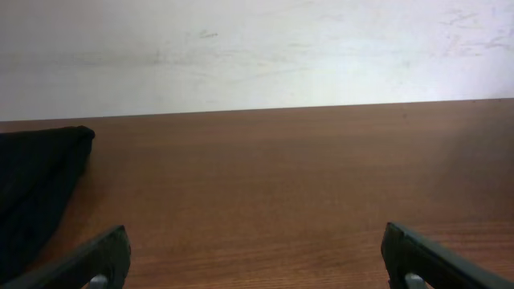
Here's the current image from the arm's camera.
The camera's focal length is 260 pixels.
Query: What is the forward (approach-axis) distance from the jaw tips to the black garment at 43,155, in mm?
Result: 216
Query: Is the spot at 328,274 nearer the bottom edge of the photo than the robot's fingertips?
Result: yes
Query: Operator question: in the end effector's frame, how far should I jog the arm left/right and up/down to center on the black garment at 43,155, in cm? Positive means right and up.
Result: [-27.0, -8.3]
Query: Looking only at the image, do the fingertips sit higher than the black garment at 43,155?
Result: no
